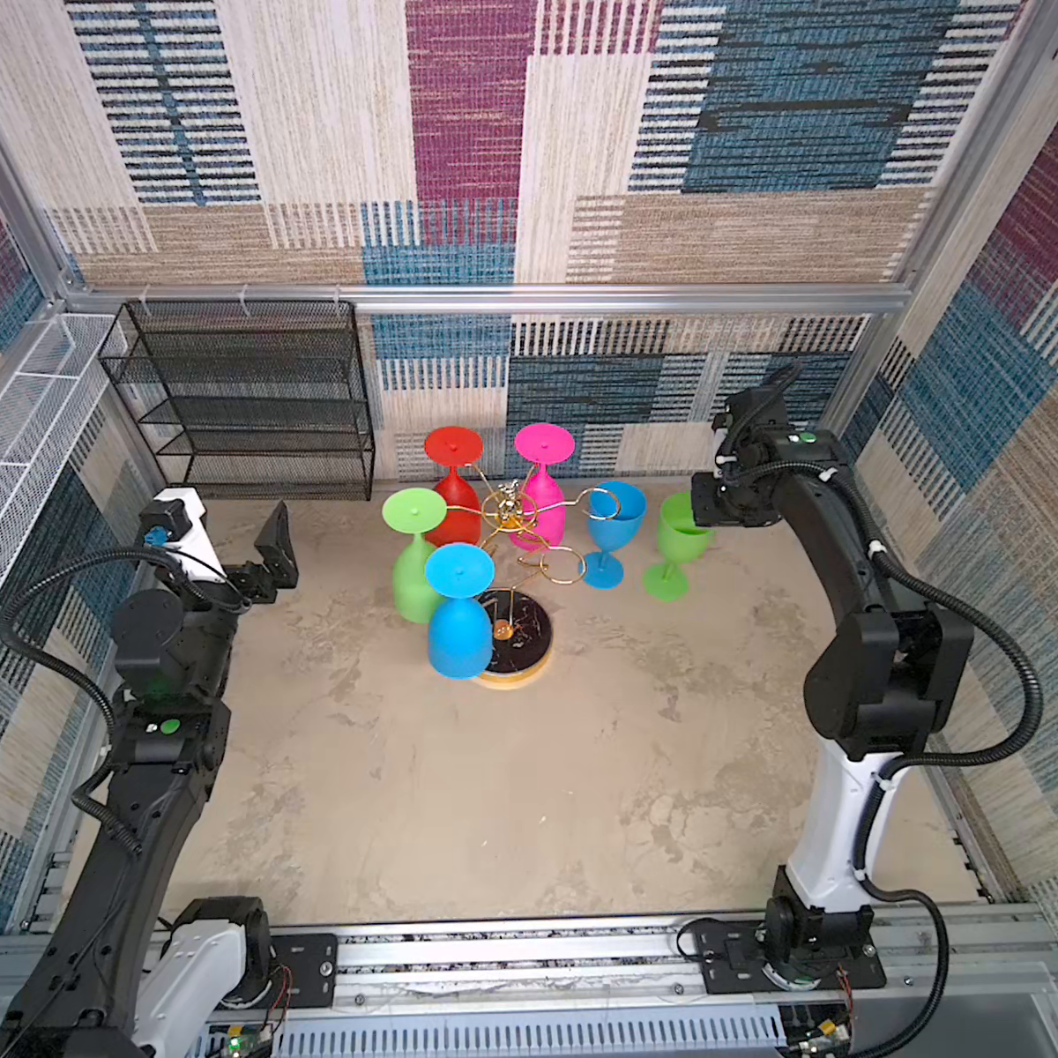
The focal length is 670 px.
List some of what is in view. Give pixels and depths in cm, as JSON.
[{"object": "red wine glass", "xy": [454, 447], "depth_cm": 84.9}, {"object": "black mesh shelf rack", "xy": [251, 400], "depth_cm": 111.8}, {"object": "magenta wine glass", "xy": [542, 444], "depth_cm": 85.1}, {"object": "aluminium base rail", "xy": [504, 987], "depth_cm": 74.2}, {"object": "gold wine glass rack", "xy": [520, 622], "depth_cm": 103.0}]
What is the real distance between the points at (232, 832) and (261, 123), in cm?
86.7
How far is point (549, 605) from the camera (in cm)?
107.5
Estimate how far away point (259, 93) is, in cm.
76.5
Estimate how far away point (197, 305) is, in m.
0.94
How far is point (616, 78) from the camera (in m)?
0.76
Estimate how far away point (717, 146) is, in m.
0.82
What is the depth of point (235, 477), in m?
1.24
